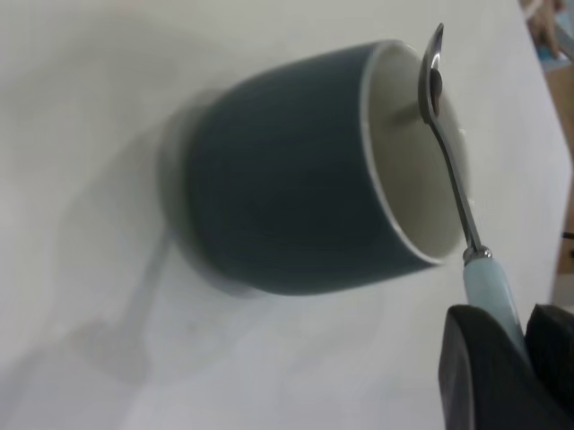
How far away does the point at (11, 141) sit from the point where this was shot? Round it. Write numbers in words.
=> seven inches
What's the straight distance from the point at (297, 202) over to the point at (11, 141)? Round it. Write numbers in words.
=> four inches
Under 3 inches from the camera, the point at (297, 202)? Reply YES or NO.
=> NO
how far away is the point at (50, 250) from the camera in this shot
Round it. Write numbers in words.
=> seven inches
